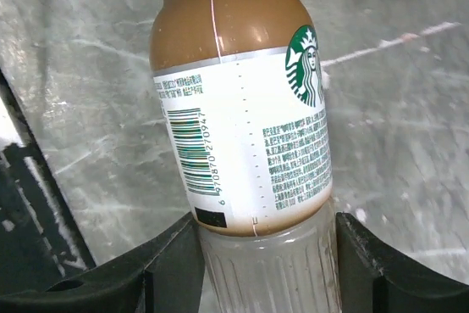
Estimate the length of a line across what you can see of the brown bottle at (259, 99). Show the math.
Real span ~ 4.8 cm
Opposite edges: (163, 109), (321, 93)
Apparent span = sqrt((321 - 163)**2 + (109 - 93)**2) = 159 px
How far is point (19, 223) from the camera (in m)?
0.157
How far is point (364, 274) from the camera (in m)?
0.092
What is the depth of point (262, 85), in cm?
10.1
